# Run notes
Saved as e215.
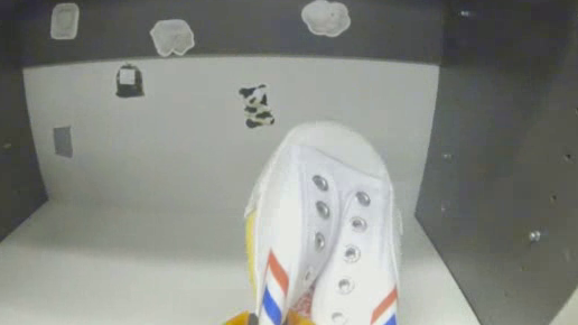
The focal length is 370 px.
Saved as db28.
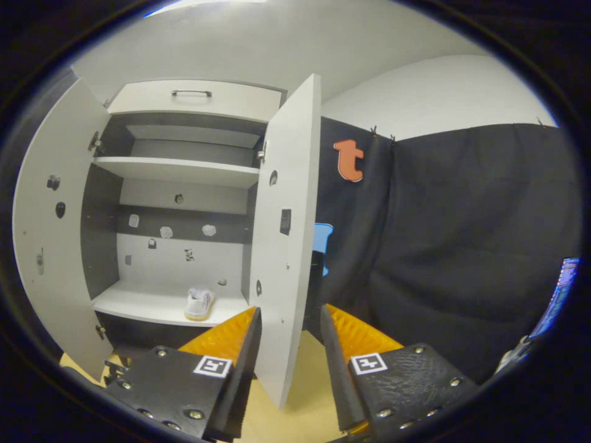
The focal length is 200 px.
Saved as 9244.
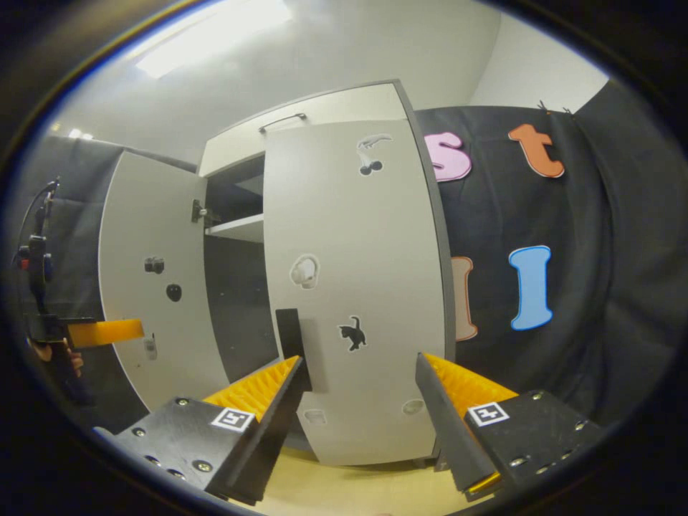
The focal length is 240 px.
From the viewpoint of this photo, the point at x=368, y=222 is 32.1 centimeters away.
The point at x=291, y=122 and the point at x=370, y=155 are 24.4 centimeters apart.
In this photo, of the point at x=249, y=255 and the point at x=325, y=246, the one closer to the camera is the point at x=325, y=246.
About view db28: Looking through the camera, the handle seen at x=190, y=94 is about 38.6 centimeters away.
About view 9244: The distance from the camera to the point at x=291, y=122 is 42.3 centimeters.
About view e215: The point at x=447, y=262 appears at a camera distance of 33.7 centimeters.
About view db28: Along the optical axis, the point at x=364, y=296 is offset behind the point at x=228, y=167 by 64.1 centimeters.
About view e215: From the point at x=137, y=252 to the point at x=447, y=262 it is 32.0 centimeters.
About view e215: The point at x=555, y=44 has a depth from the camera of 17.3 centimeters.
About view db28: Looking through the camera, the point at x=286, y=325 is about 25.3 centimeters away.
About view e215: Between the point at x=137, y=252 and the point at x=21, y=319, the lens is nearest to the point at x=21, y=319.
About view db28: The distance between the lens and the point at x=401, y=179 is 113.9 centimeters.
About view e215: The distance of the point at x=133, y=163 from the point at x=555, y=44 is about 44.2 centimeters.
